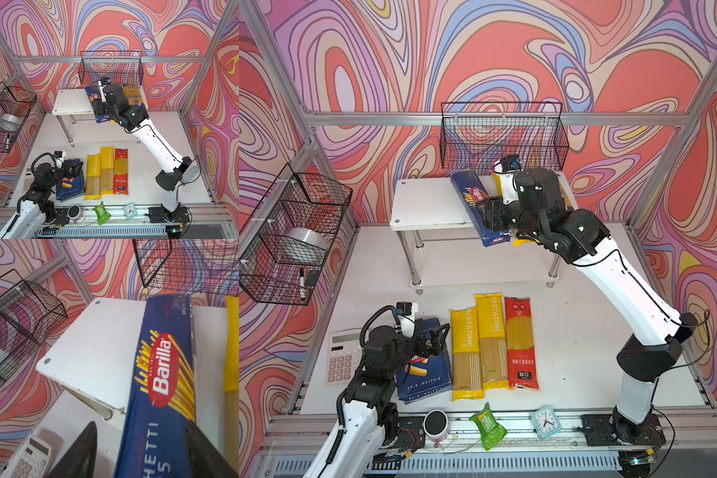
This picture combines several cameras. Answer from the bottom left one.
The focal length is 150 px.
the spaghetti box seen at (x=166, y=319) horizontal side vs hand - right
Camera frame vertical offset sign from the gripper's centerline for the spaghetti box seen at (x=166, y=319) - up
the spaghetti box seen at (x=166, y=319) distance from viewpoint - 206 millimeters
